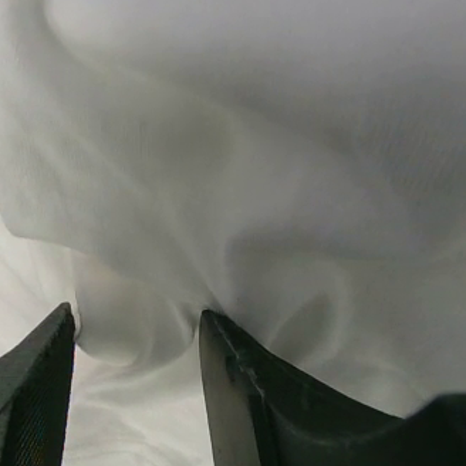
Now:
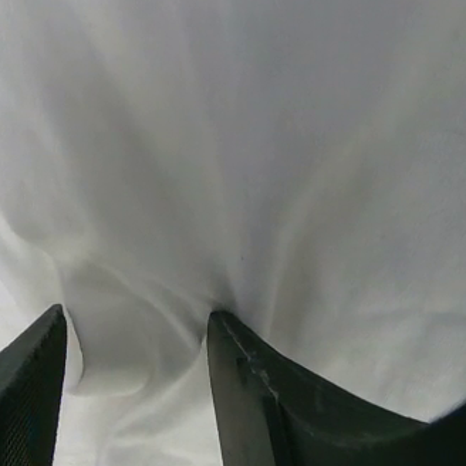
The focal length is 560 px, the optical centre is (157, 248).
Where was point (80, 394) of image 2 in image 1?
out of view
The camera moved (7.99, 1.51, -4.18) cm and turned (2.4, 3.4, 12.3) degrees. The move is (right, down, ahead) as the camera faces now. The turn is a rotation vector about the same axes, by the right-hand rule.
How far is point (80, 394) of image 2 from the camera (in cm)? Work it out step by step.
Match in image 1: out of view, so can't triangulate
Estimated depth: about 17.8 cm
